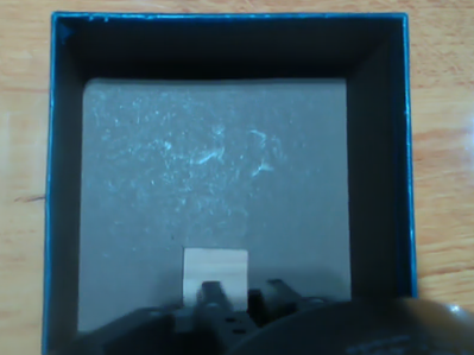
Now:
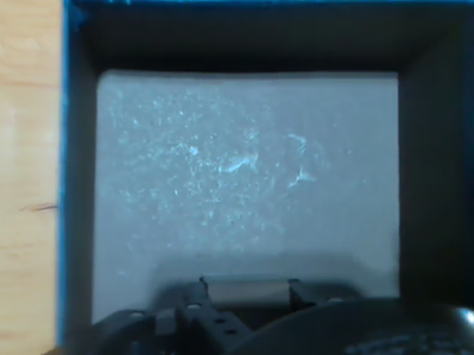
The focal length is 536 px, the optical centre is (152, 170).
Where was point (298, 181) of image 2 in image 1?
[260, 170]
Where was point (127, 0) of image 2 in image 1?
[105, 18]
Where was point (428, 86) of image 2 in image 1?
[366, 88]
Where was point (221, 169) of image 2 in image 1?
[192, 161]
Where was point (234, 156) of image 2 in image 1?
[204, 150]
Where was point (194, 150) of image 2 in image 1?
[168, 145]
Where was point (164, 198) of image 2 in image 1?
[142, 189]
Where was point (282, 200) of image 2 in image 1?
[245, 189]
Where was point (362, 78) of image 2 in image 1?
[314, 82]
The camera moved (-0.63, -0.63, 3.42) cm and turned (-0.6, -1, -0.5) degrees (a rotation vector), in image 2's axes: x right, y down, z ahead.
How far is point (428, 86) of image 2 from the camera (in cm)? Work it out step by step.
Match in image 1: (366, 88)
Lens distortion: small
With the camera's turn undone = (366, 88) rotated by (0.6, 1, 0.5) degrees = (378, 84)
Parallax in x = 378 - 428 = -50 px
Pixels from centre = 378 - 152 = 226 px
Depth = (focal length × move right - pixels from centre × move ahead) / parallax = (536 × (-0.63) - 226 × 3.42) / (-50) = (-337.68 - 772.92) / (-50) = -1110.6 / (-50) = 22.2 cm
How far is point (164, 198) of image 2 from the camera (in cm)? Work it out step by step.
Match in image 1: (142, 189)
Lens distortion: small
With the camera's turn undone = (142, 189) rotated by (0.6, 1, 0.5) degrees = (151, 183)
Parallax in y = 183 - 198 = -15 px
Pixels from centre = 183 - 170 = 13 px
Depth = (focal length × move down - pixels from centre × move ahead) / parallax = (536 × (-0.63) - 13 × 3.42) / (-15) = (-337.68 - 44.46) / (-15) = -382.14 / (-15) = 25.5 cm
